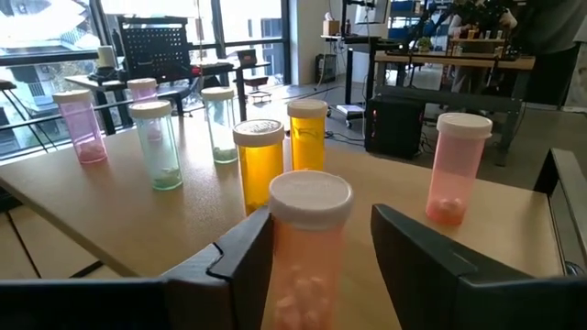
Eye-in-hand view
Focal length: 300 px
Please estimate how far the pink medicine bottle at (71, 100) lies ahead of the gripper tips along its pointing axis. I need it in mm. about 175 millimeters
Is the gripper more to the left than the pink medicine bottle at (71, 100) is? nope
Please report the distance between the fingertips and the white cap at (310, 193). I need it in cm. about 1.4 centimeters
